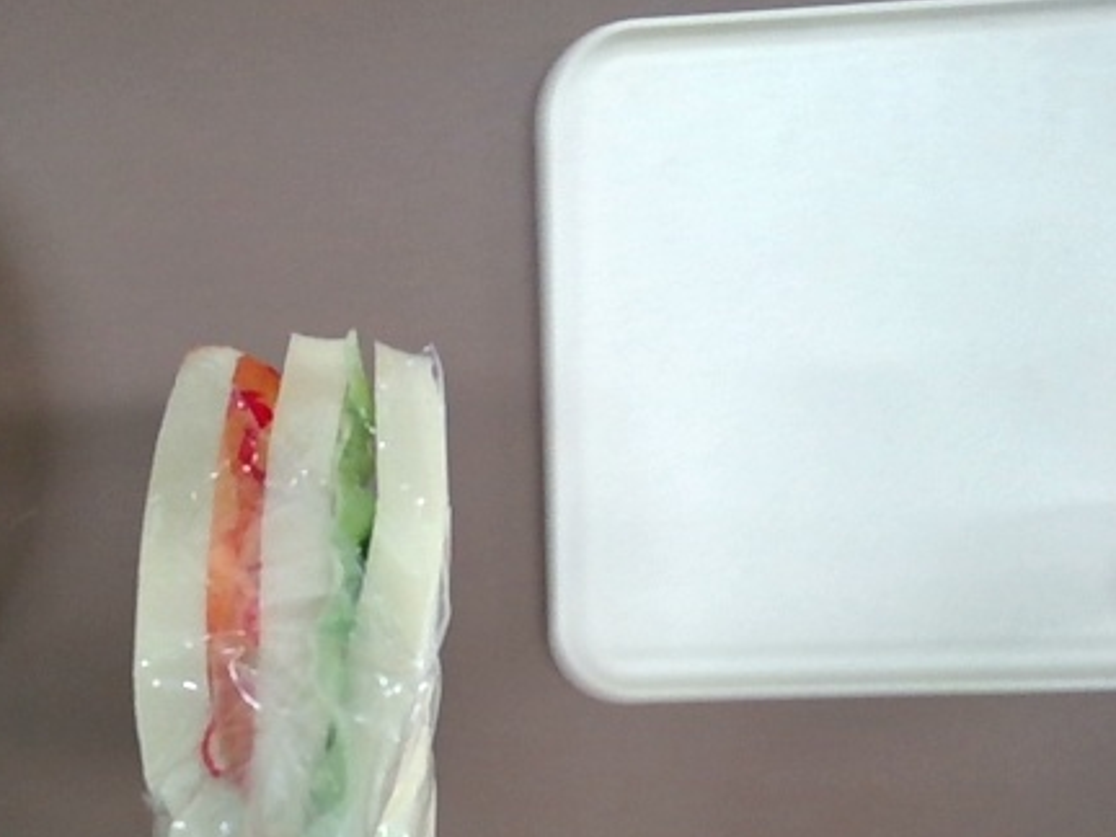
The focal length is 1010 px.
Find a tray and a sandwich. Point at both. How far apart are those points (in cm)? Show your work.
Tray: pixel (835, 378), depth ≈ 39.6 cm
Sandwich: pixel (285, 647), depth ≈ 13.4 cm
Offset in the image plane ≈ 19.7 cm
Depth offset = 39.6 − 13.4 = 26.2 cm
Distance = √(offset in the image plane² + depth offset²) = √(19.7² + 26.2²) = 32.8 cm
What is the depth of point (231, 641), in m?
0.135
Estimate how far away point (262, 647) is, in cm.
13.5
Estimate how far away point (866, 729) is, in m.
0.438
